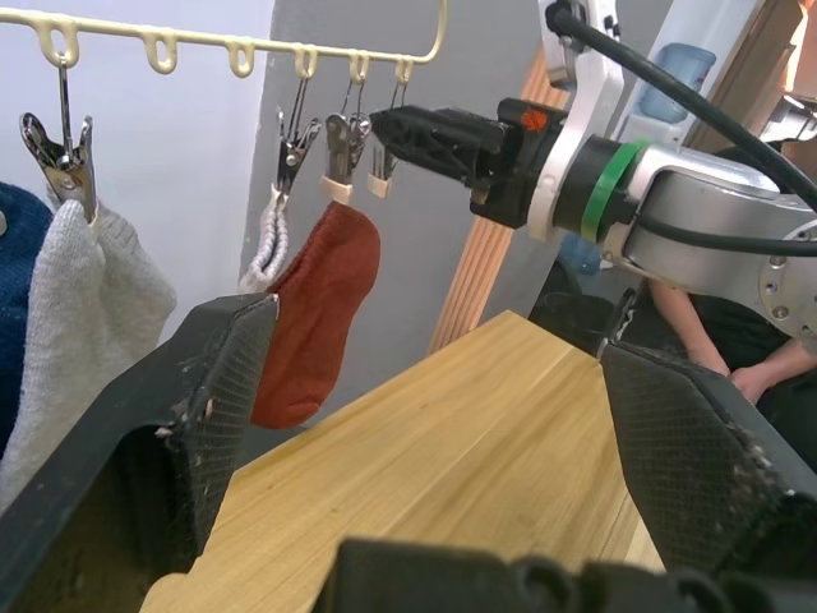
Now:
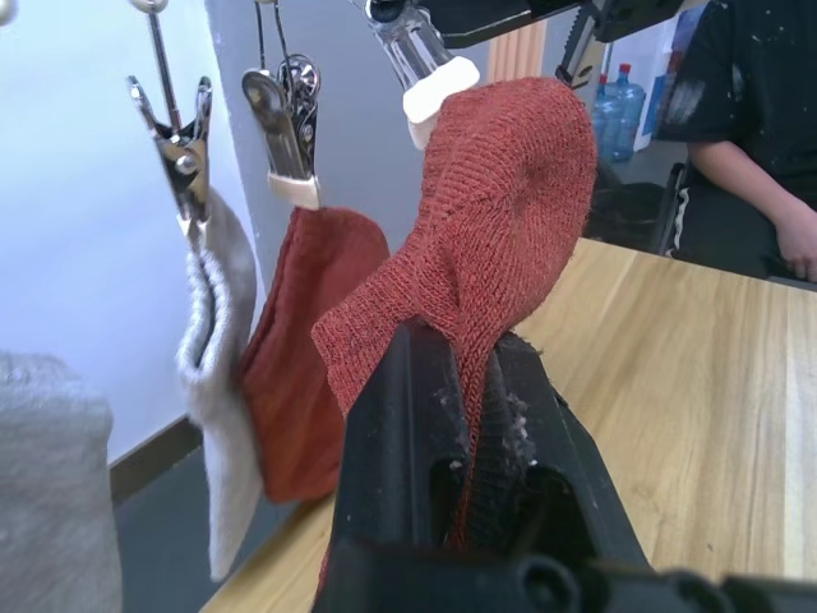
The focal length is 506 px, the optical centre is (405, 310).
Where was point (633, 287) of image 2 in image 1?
[562, 373]
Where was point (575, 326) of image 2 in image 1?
[508, 389]
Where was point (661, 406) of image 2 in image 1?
[557, 466]
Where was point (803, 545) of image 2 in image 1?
hidden
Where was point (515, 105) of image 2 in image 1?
moved
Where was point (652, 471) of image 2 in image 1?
[537, 511]
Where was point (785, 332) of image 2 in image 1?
hidden
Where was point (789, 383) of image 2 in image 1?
hidden
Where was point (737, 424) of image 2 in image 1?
[609, 494]
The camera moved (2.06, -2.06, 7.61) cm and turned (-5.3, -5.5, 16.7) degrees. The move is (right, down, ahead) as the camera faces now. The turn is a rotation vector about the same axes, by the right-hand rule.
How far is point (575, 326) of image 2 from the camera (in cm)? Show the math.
Match in image 1: (508, 389)
Lens distortion: small
Corrected for the turn = (508, 389) rotated by (5.3, 5.5, -16.7) degrees = (570, 303)
Shift in y = 303 - 326 = -23 px
Pixels from centre = 303 - 310 = -7 px
Depth = (focal length * move down - pixels from centre * move ahead) / shift = (506 * (-2.06) - (-7) * 7.61) / (-23) = (-1042.36 - (-53.27)) / (-23) = -989.09 / (-23) = 43.0 cm
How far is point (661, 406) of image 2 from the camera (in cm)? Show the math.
Match in image 1: (557, 466)
Lens distortion: small
Corrected for the turn = (557, 466) rotated by (5.3, 5.5, -16.7) degrees = (640, 364)
Shift in y = 364 - 406 = -42 px
Pixels from centre = 364 - 310 = 54 px
Depth = (focal length * move down - pixels from centre * move ahead) / shift = (506 * (-2.06) - 54 * 7.61) / (-42) = (-1042.36 - 410.94) / (-42) = -1453.3 / (-42) = 34.6 cm
